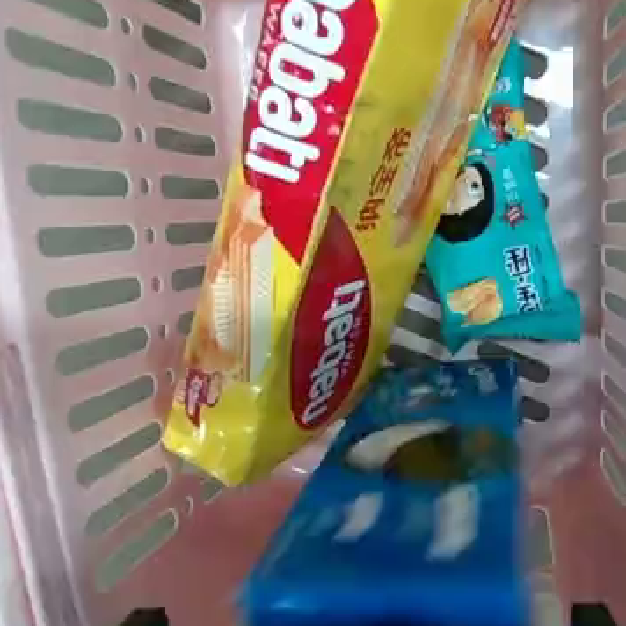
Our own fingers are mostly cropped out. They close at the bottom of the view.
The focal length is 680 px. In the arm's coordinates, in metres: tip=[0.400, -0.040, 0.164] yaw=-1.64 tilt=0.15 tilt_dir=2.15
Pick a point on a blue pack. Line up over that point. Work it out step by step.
Blue pack: at (385, 596)
Going straight down, the gripper lands at: (376, 608)
Error right in the image ≈ 0.005 m
Error up in the image ≈ 0.014 m
Image right, in the arm's axes = (cos(yaw), sin(yaw)) = (cos(-1.64), sin(-1.64)) = (-0.069, -0.998)
Image up, in the arm's axes = (-sin(yaw), cos(yaw)) = (0.998, -0.069)
Move = error right × image right + error up × image up = 0.005 × (-0.069, -0.998) + 0.014 × (0.998, -0.069) = (0.014, -0.006) m
Goal = tip + move = (0.400, -0.040) + (0.014, -0.006) = (0.414, -0.046) m
Length of the move = √(0.014² + (-0.006)²) = 0.015 m
Lined up already (within 0.02 m)? 0.015 < 0.02, so yes
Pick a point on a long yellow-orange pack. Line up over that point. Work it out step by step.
Long yellow-orange pack: at (382, 43)
Going straight down, the gripper lands at: (376, 608)
Error right in the image ≈ -0.003 m
Error up in the image ≈ 0.130 m
Image right, in the arm's axes = (cos(yaw), sin(yaw)) = (cos(-1.64), sin(-1.64)) = (-0.069, -0.998)
Image up, in the arm's axes = (-sin(yaw), cos(yaw)) = (0.998, -0.069)
Move = error right × image right + error up × image up = -0.003 × (-0.069, -0.998) + 0.130 × (0.998, -0.069) = (0.130, -0.006) m
Goal = tip + move = (0.400, -0.040) + (0.130, -0.006) = (0.530, -0.046) m
Length of the move = √(0.130² + (-0.006)²) = 0.130 m
Lined up already (within 0.02 m)? 0.130 ≥ 0.02, so no
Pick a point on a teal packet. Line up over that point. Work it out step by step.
Teal packet: at (491, 254)
Going straight down, the gripper lands at: (376, 608)
Error right in the image ≈ 0.024 m
Error up in the image ≈ 0.076 m
Image right, in the arm's axes = (cos(yaw), sin(yaw)) = (cos(-1.64), sin(-1.64)) = (-0.069, -0.998)
Image up, in the arm's axes = (-sin(yaw), cos(yaw)) = (0.998, -0.069)
Move = error right × image right + error up × image up = 0.024 × (-0.069, -0.998) + 0.076 × (0.998, -0.069) = (0.074, -0.029) m
Goal = tip + move = (0.400, -0.040) + (0.074, -0.029) = (0.474, -0.069) m
Length of the move = √(0.074² + (-0.029)²) = 0.079 m
Lined up already (within 0.02 m)? 0.079 ≥ 0.02, so no
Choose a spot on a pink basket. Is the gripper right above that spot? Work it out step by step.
Pink basket: at (65, 78)
Going straight down, the gripper lands at: (376, 608)
Error right in the image ≈ -0.096 m
Error up in the image ≈ 0.129 m
Image right, in the arm's axes = (cos(yaw), sin(yaw)) = (cos(-1.64), sin(-1.64)) = (-0.069, -0.998)
Image up, in the arm's axes = (-sin(yaw), cos(yaw)) = (0.998, -0.069)
Move = error right × image right + error up × image up = -0.096 × (-0.069, -0.998) + 0.129 × (0.998, -0.069) = (0.135, 0.087) m
Goal = tip + move = (0.400, -0.040) + (0.135, 0.087) = (0.535, 0.047) m
Length of the move = √(0.135² + 0.087²) = 0.161 m
Lined up (within 0.02 m)? 0.161 ≥ 0.02, so no
